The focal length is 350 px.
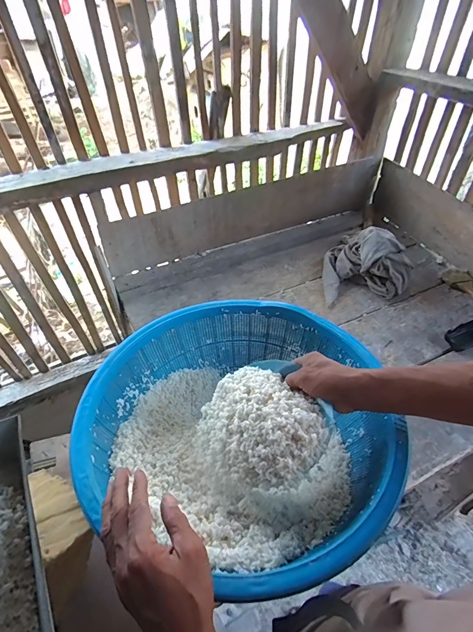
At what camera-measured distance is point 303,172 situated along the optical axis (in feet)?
3.666

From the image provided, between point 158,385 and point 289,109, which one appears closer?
point 158,385

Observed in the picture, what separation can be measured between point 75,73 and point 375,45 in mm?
751

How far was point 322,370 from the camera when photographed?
1.497 feet

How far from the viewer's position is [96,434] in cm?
47.9

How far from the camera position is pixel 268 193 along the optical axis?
3.397 ft

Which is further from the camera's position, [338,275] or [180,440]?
[338,275]

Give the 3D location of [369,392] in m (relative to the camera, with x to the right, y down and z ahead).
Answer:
(0.162, 0.093, 0.427)

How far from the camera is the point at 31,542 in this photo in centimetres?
31.3

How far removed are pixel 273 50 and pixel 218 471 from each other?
0.975 m

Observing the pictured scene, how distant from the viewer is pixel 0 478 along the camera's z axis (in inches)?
13.50

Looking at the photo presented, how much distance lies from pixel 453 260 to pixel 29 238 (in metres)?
1.137

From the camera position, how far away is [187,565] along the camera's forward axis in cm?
29.8

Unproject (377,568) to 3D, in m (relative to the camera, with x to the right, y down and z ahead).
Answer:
(0.472, 0.840, 1.168)

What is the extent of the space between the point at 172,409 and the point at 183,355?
101mm

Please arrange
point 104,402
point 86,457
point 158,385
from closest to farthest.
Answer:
point 86,457, point 104,402, point 158,385

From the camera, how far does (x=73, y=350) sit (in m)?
1.923

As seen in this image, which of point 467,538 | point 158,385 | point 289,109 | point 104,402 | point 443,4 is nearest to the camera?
point 104,402

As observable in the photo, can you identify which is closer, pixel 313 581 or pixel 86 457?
pixel 313 581

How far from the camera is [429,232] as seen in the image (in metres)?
1.006

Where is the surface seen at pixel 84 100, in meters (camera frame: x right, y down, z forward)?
(-0.335, -0.473, 0.770)

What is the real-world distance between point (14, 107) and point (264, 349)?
70.9 cm

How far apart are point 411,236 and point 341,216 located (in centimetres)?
23.4
